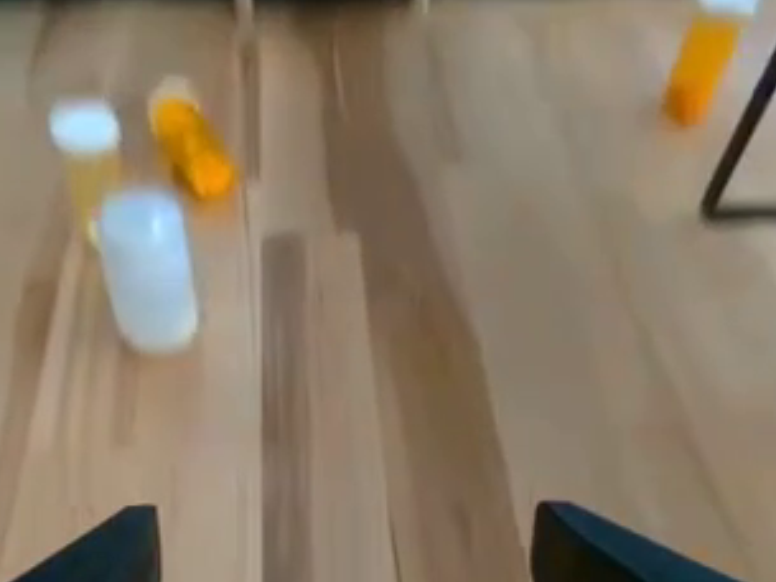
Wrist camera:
* **estimated width of the white bottle located at 143,219:** 3.2 centimeters
* **closer one (the white cap located at 87,135, the placed bottle located at 189,141):** the white cap
